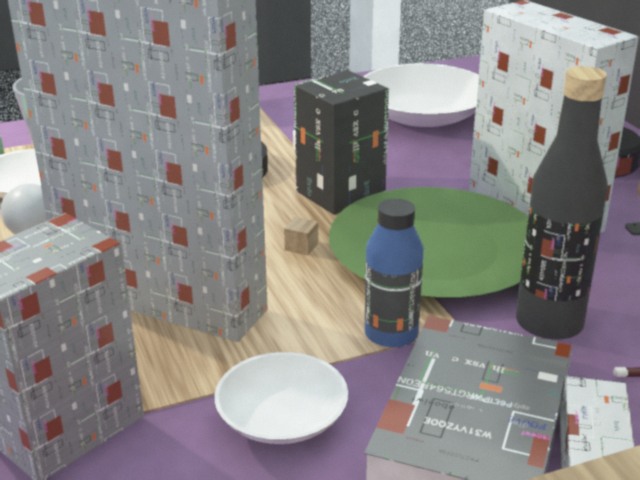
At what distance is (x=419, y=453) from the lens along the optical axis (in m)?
0.642

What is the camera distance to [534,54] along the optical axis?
2.938 feet

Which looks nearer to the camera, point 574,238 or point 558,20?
point 574,238

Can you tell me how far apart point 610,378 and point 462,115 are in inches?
18.96

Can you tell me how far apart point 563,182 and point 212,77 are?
28.6 centimetres

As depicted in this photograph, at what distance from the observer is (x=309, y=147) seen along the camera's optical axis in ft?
3.244

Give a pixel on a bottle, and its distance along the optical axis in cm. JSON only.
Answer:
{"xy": [393, 276], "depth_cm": 75.8}

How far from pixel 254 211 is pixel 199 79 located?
133mm

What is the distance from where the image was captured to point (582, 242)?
2.488ft

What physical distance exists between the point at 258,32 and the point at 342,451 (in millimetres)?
2529

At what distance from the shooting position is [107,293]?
0.646m

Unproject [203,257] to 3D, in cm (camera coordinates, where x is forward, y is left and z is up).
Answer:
(77.1, 9.6, -1.4)

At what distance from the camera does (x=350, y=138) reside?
96.1cm

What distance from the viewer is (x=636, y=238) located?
0.954 metres

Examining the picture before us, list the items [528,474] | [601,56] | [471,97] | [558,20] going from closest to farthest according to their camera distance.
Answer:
1. [528,474]
2. [601,56]
3. [558,20]
4. [471,97]

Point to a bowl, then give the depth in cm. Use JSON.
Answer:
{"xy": [281, 397], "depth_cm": 73.3}

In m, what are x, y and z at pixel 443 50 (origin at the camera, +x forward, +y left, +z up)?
(3.450, -0.457, 0.701)

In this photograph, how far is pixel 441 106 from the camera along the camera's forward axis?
1.245 meters

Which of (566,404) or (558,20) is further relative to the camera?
(558,20)
